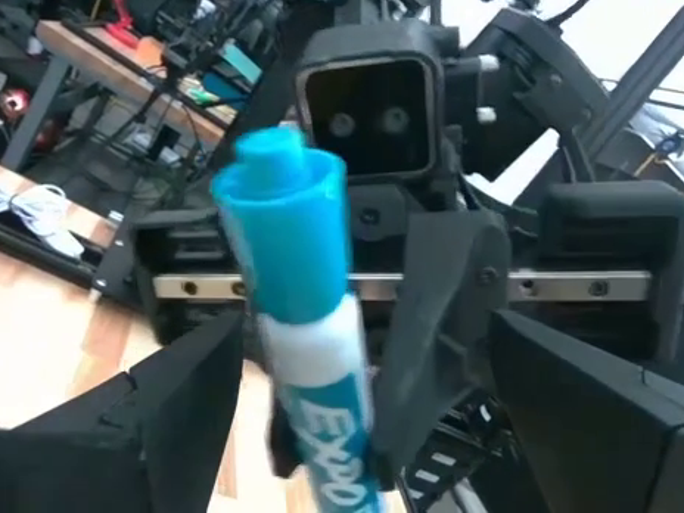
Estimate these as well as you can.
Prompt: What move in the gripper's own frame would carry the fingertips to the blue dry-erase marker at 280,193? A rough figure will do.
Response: I can touch the blue dry-erase marker at 280,193 with my fingertips by moving 2 centimetres left, 4 centimetres up and 3 centimetres back.

